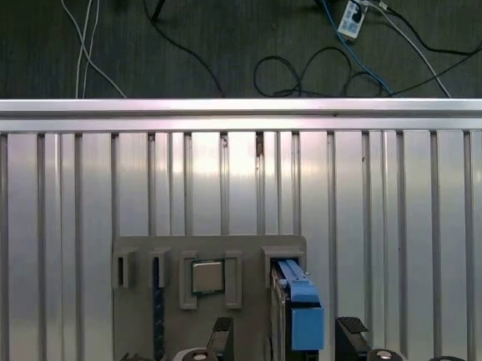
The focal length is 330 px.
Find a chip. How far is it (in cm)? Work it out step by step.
Location: (207, 277)
Endpoints: (208, 260), (208, 293)
Size in pixels = 293 - 260 = 33 px
Physical size ≈ 3.5 cm
Distance from the camera = focal length * physical size / size in pixels = 330 * 3.5 / 33 = 35.0 cm
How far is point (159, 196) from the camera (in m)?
0.36
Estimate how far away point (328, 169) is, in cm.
37.6
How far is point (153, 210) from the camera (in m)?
0.37
